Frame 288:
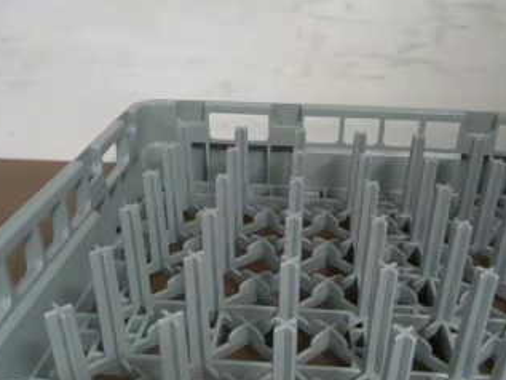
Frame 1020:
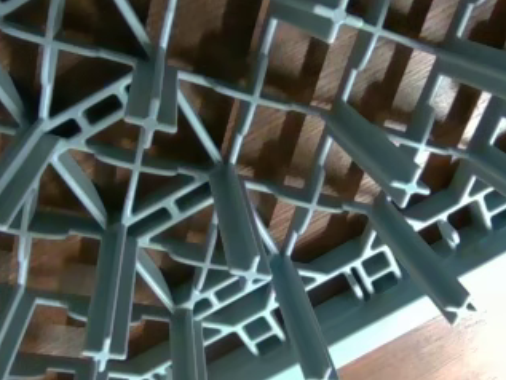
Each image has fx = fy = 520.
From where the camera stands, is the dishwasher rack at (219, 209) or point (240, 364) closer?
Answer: dishwasher rack at (219, 209)
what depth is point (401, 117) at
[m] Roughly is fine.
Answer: 0.24
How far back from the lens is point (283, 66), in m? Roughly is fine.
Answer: 0.22
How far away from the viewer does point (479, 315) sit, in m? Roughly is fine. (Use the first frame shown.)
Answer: 0.28
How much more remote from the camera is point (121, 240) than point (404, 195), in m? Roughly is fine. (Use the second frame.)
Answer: 0.06
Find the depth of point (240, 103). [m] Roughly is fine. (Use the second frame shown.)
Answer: 0.22
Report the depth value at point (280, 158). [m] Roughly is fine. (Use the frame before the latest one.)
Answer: 0.53
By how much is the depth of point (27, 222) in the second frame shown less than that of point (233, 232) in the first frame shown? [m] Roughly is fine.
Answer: 0.24
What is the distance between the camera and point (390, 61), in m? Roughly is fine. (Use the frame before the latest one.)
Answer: 0.58
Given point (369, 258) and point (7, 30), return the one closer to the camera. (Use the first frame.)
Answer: point (369, 258)
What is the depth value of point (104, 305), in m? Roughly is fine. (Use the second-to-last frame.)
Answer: 0.30
